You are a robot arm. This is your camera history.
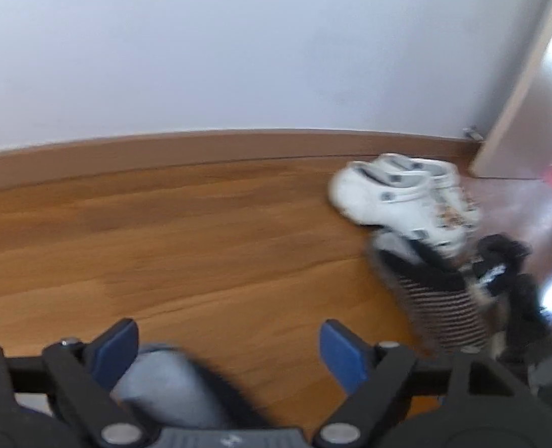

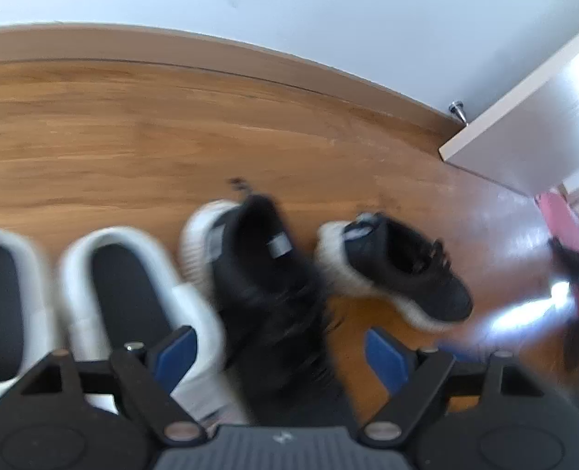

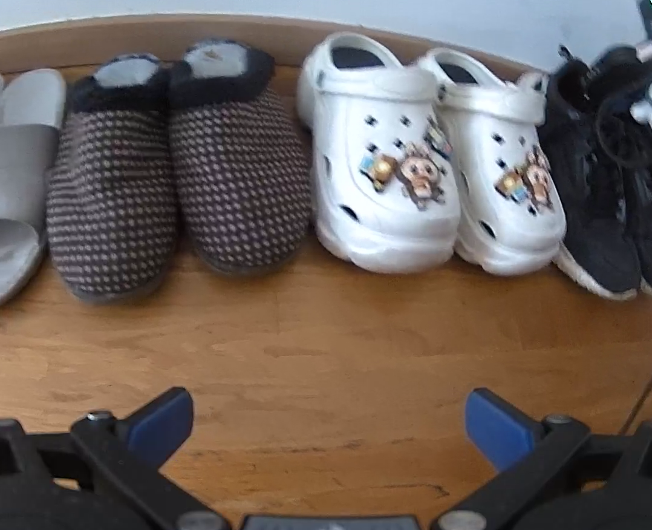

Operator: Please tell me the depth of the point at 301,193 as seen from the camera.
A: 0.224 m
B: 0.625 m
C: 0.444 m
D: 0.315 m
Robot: D: 0.315 m
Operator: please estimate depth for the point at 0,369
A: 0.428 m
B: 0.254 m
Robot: B: 0.254 m
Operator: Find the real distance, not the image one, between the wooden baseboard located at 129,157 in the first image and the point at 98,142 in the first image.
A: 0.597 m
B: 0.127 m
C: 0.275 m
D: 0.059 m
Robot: D: 0.059 m
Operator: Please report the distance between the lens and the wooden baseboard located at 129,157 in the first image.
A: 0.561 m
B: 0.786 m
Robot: A: 0.561 m
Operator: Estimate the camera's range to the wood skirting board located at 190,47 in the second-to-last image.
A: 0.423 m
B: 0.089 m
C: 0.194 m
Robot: A: 0.423 m
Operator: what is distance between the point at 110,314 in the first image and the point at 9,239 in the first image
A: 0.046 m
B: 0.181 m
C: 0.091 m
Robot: B: 0.181 m
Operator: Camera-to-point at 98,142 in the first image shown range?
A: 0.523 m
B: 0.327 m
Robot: A: 0.523 m
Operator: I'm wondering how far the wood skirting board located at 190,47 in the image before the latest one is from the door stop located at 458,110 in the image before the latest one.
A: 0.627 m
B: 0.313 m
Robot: A: 0.627 m
